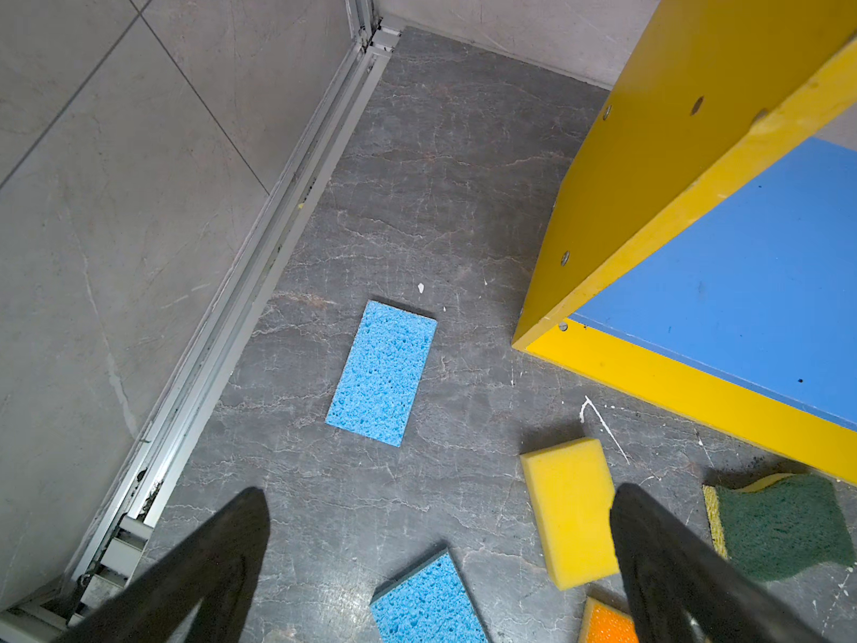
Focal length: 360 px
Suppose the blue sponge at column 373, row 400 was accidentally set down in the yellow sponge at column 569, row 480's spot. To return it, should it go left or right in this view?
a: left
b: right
a
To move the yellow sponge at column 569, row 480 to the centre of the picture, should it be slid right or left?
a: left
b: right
a
